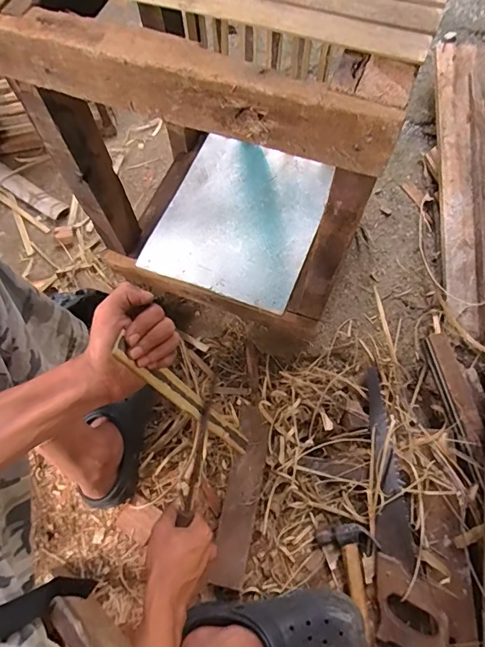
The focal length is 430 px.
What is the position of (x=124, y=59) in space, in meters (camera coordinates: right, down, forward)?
(-0.098, -0.218, 0.353)

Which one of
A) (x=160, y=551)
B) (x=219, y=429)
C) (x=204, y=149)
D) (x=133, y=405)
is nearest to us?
(x=160, y=551)

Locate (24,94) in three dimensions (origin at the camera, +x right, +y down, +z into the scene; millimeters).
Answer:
(-241, -253, 471)

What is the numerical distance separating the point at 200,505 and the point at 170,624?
0.980ft

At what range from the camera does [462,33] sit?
3.827 ft

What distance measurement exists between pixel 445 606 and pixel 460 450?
0.220 meters

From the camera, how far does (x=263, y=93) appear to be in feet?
1.086

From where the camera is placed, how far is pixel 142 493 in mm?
740

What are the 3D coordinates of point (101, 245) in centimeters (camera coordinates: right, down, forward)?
(-30.7, -17.0, 92.8)

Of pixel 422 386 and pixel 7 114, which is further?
pixel 7 114

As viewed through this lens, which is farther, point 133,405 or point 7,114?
point 7,114

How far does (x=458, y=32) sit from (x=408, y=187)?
0.592 meters

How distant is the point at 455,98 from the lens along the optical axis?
3.179 feet

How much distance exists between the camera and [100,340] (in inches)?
15.68

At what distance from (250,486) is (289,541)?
10.8 centimetres

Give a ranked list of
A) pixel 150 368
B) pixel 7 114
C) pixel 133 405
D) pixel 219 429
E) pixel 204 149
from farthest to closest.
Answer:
pixel 7 114, pixel 204 149, pixel 133 405, pixel 219 429, pixel 150 368

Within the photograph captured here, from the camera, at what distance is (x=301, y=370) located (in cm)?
81.3

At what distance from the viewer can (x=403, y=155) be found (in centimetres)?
100.3

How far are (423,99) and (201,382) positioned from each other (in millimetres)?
905

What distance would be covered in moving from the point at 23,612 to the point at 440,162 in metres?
1.033

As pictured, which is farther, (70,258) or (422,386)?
(70,258)

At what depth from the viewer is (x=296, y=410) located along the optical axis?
77.0cm

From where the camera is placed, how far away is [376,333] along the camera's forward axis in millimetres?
827
